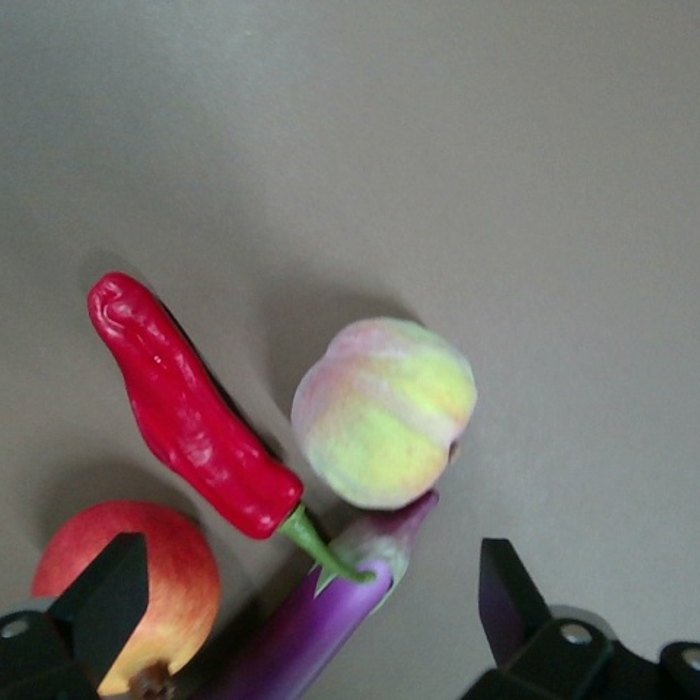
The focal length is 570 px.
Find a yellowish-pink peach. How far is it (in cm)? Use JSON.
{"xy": [385, 414], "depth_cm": 20.9}
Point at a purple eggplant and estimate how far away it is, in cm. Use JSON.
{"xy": [317, 627], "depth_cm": 26.2}
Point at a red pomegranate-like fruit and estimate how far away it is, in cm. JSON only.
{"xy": [183, 584], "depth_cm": 22.9}
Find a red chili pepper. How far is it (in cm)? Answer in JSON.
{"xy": [191, 417], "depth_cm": 24.6}
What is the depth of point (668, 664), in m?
0.10
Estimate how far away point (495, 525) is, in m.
0.30
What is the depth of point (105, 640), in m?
0.12
